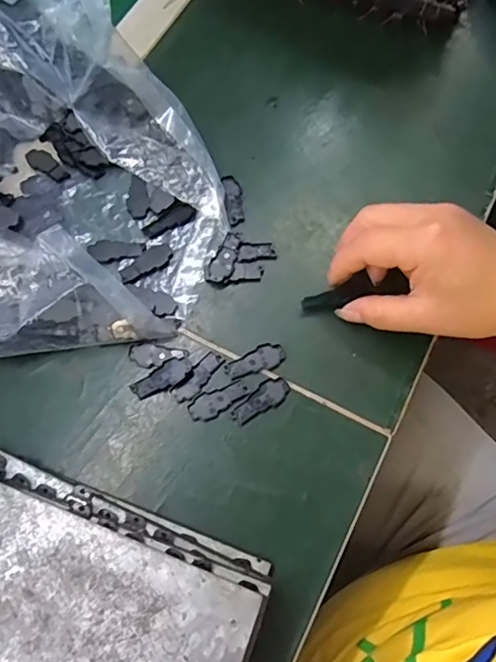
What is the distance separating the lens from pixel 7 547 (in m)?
0.258

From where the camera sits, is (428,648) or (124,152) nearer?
(428,648)

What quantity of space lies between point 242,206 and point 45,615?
274mm

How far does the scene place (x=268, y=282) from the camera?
35.2cm

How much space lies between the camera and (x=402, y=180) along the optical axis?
1.231 feet

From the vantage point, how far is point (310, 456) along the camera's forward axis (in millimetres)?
308

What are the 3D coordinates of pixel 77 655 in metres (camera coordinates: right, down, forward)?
(-0.079, 0.151, 0.242)

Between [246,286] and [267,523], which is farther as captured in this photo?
[246,286]

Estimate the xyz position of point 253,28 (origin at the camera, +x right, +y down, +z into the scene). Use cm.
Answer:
(0.4, -25.6, 43.9)

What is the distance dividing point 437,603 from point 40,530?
25.5cm

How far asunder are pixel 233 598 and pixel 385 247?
7.82 inches

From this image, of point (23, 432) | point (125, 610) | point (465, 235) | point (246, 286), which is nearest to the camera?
point (125, 610)

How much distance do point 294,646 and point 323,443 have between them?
107mm

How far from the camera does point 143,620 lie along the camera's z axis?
9.69 inches

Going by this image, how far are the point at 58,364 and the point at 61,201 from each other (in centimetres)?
12.4

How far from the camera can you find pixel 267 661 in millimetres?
264

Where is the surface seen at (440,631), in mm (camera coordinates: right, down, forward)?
(110, 172, 298)

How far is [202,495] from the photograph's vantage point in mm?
302

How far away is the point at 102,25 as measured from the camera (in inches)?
12.64

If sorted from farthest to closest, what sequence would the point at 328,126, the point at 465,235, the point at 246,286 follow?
the point at 328,126 → the point at 246,286 → the point at 465,235

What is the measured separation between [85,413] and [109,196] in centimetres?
15.9

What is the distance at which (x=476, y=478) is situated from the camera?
0.466m

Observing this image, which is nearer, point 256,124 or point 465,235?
point 465,235
